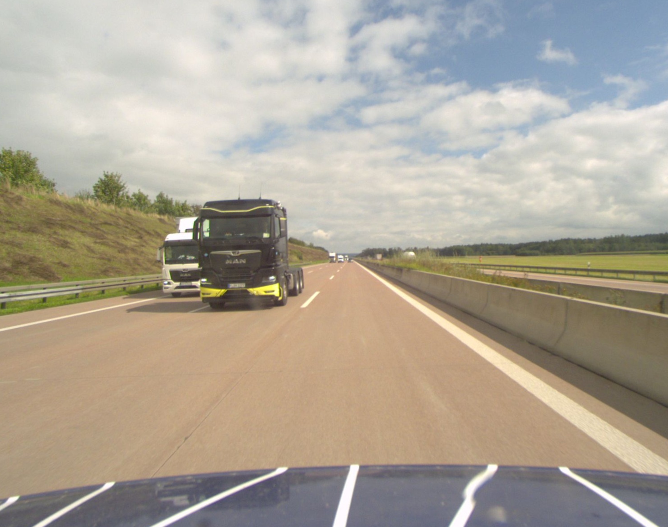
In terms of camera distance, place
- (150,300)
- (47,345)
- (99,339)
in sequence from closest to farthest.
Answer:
(47,345) → (99,339) → (150,300)

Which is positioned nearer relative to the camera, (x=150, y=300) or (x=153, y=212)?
(x=150, y=300)

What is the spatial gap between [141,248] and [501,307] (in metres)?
38.2

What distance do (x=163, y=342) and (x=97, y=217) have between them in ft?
122

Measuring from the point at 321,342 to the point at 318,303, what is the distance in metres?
6.93

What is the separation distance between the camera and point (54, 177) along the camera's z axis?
4686 centimetres

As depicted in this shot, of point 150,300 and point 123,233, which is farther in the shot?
point 123,233

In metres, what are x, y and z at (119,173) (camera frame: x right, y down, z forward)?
(-28.19, -11.91, 55.72)

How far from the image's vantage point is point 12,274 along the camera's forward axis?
22.1m

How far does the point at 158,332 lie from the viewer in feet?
33.5

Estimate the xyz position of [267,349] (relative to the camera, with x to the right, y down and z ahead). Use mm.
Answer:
(-1228, 1622, 7764)

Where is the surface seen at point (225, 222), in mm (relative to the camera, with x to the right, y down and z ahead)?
(-3756, -1425, 14566)

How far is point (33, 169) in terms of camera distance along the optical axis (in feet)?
139

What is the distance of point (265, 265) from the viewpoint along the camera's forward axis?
12620 millimetres

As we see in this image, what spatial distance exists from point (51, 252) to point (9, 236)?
229cm

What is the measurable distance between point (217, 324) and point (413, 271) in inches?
499

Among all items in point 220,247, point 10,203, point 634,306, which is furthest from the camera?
point 10,203

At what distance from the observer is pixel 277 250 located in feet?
42.3

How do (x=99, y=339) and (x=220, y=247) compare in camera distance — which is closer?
(x=99, y=339)

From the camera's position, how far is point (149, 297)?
21.2m

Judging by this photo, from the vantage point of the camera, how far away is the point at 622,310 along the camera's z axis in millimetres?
7654

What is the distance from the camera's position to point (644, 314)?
7.21m

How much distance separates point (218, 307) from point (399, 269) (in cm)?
1580
